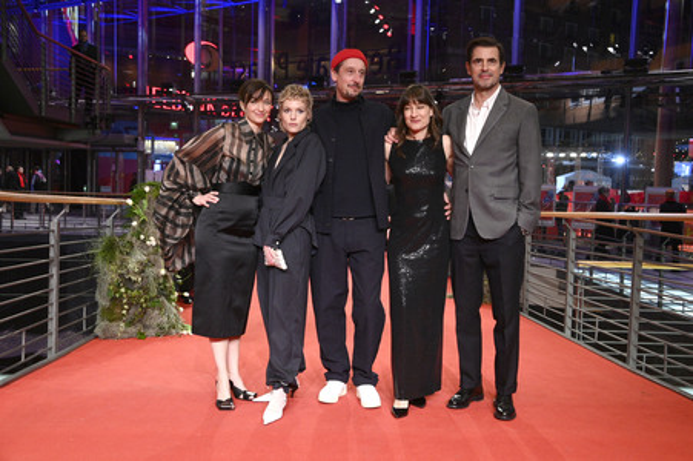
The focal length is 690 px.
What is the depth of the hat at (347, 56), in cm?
372.0
